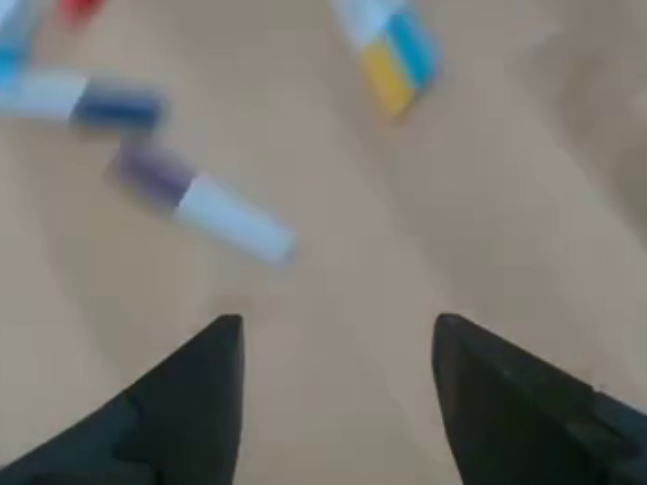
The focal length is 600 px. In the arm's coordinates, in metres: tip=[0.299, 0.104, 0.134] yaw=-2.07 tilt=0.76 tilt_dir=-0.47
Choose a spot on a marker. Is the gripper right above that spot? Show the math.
Marker: pixel (205, 205)
Going straight down, the gripper lands at: (331, 422)
Offset right in the picture ≈ -0.053 m
Offset up in the picture ≈ 0.089 m
Picture right, in the arm's axes = (cos(yaw), sin(yaw)) = (cos(-2.07), sin(-2.07)) = (-0.479, -0.878)
Picture up, in the arm's axes = (-sin(yaw), cos(yaw)) = (0.878, -0.479)
Move = offset right × picture right + offset up × picture up = -0.053 × (-0.479, -0.878) + 0.089 × (0.878, -0.479) = (0.104, 0.004) m
Goal = tip + move = (0.299, 0.104) + (0.104, 0.004) = (0.403, 0.108) m
Distance to move = √(0.104² + 0.004²) = 0.104 m
Lined up (within 0.02 m)? 0.104 ≥ 0.02, so no
